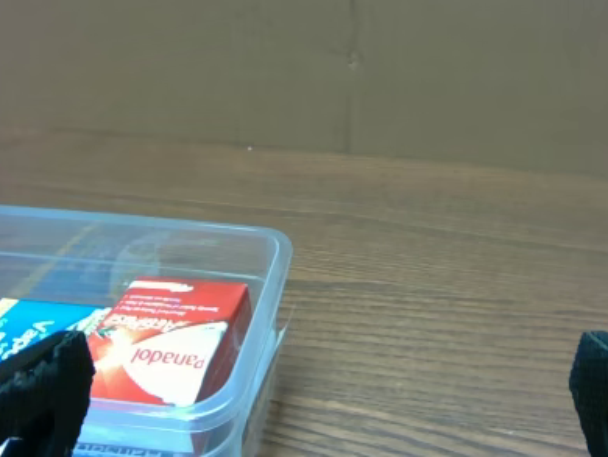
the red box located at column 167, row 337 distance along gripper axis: 12.4 centimetres.
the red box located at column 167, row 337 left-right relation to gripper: Left.
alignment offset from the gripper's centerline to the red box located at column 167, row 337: Left 7.9 centimetres, down 10.8 centimetres.
